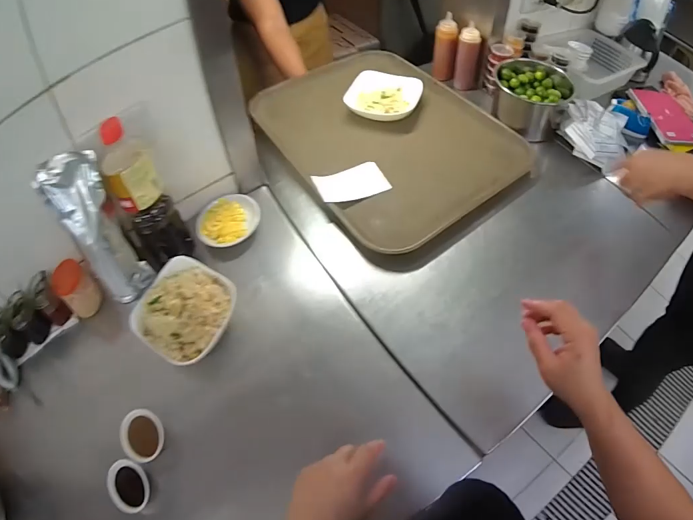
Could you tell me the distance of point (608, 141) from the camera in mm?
689

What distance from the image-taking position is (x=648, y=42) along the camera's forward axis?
836mm

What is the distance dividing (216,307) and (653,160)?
2.232 feet

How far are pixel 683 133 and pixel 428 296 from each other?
0.804 m

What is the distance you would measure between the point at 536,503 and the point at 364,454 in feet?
3.652

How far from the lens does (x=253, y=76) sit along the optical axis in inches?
48.47

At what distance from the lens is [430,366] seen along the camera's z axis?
538mm

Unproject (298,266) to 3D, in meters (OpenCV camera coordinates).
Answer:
(-0.077, 0.012, 0.652)

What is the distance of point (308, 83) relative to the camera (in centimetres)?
87.8

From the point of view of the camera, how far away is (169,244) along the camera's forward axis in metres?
0.665

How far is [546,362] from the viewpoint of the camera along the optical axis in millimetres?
344

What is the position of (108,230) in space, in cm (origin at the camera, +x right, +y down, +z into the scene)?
(-37.7, -3.4, 56.0)

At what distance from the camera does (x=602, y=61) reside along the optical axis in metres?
0.902

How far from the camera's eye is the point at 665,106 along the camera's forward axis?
783mm

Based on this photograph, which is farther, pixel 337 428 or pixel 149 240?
pixel 149 240

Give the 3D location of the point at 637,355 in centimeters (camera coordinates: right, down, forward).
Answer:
(86.0, 32.2, 99.8)

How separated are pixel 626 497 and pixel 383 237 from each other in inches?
20.03

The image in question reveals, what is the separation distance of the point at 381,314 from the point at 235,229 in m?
0.289

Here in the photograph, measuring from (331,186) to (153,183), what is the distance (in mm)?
307
